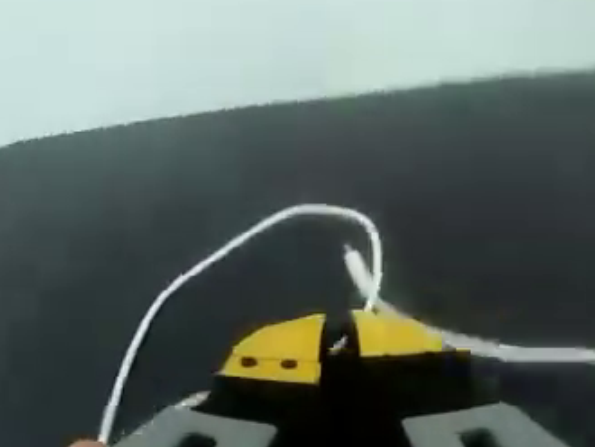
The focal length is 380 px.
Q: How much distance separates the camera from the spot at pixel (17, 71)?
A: roughly 14.0in
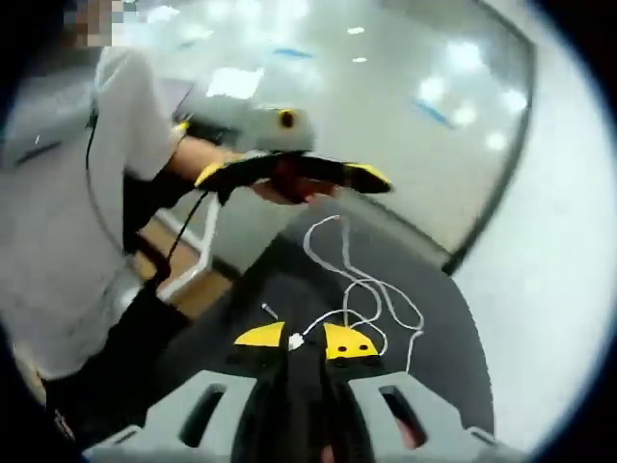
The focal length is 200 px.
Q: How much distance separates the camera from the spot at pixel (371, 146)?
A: roughly 28.0in
